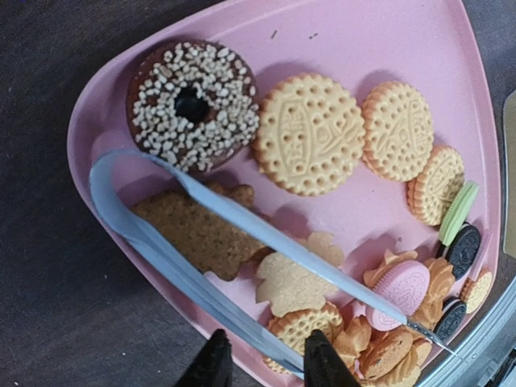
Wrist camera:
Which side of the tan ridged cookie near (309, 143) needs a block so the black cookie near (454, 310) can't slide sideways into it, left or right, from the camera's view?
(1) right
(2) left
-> (1)
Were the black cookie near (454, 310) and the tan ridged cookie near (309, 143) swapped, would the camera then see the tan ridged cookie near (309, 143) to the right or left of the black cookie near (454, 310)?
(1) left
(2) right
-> (2)
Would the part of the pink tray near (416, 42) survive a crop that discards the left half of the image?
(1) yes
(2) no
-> (1)
